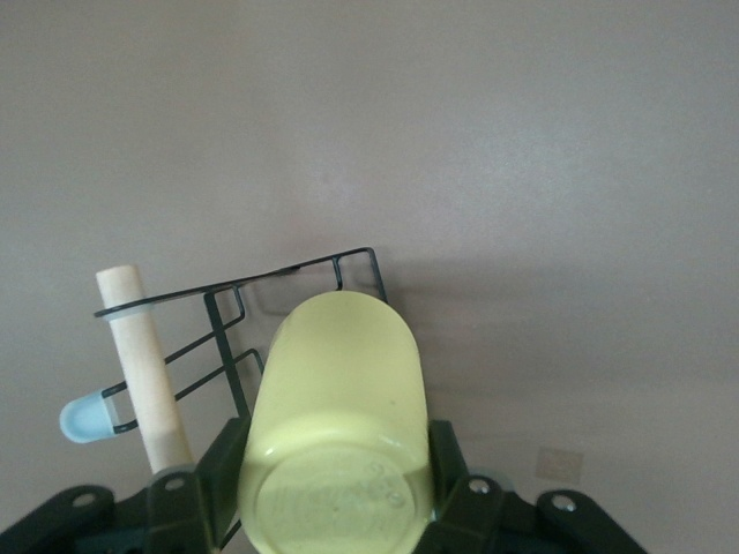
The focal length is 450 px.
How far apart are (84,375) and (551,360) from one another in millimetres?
367

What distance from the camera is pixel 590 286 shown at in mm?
294

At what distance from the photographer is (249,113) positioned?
1.058ft

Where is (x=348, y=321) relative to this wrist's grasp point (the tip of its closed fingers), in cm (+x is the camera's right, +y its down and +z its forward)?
(0.1, -4.3, 1.0)

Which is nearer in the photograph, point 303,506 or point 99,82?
point 303,506

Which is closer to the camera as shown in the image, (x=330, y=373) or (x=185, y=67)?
(x=330, y=373)

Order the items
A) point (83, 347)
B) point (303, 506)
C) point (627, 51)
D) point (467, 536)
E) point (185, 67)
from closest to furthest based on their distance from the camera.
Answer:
point (467, 536) < point (303, 506) < point (627, 51) < point (185, 67) < point (83, 347)

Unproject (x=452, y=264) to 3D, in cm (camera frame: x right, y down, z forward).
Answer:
(5.5, -1.0, 30.8)

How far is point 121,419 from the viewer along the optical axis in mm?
193

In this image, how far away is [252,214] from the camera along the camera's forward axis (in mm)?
329

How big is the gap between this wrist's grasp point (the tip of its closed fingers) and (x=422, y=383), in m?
0.036

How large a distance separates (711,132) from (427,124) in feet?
0.575

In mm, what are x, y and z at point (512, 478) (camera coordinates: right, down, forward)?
(99, 142, 315)

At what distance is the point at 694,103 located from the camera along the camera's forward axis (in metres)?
0.274

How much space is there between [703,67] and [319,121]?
0.804ft

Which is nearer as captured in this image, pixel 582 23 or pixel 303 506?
pixel 303 506

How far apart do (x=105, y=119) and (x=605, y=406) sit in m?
0.422

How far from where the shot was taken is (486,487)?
11.1cm

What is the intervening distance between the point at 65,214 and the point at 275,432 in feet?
1.100

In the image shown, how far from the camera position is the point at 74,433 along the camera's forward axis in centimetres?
18.9

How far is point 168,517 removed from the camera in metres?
0.101

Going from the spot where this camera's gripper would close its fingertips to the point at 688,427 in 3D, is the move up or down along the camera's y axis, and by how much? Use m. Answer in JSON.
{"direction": "down", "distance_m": 0.039}

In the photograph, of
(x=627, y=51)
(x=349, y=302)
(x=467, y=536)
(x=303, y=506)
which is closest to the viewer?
(x=467, y=536)

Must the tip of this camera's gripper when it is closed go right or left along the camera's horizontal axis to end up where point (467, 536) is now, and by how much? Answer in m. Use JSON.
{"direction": "right", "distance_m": 0.030}

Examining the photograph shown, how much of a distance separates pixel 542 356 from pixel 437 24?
234 mm

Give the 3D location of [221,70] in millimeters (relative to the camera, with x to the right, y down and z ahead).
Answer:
(-110, -152, 323)

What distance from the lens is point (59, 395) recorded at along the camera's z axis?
373mm
